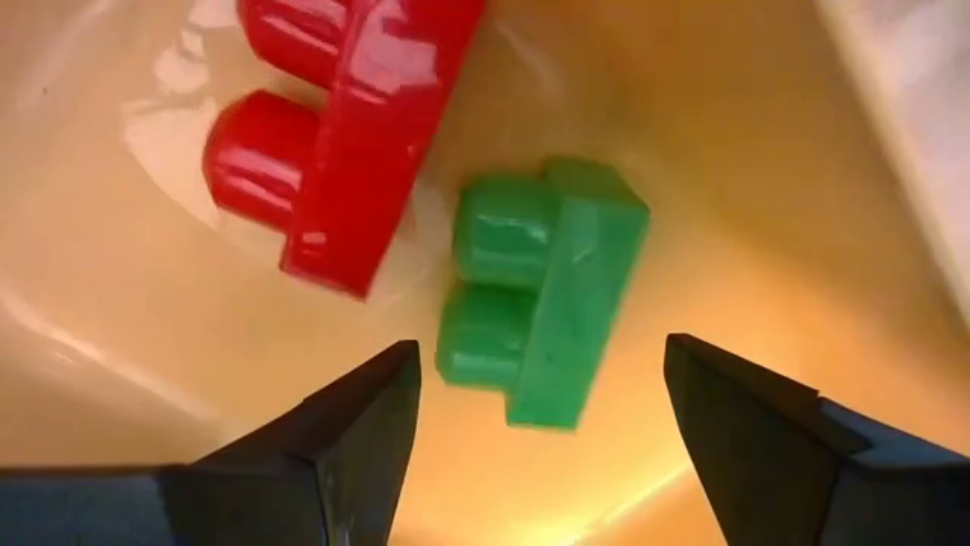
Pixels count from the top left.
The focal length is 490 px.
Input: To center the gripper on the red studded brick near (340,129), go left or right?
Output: Pretty sure it's left.
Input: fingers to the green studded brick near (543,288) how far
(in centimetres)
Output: About 1.7 cm straight-line.
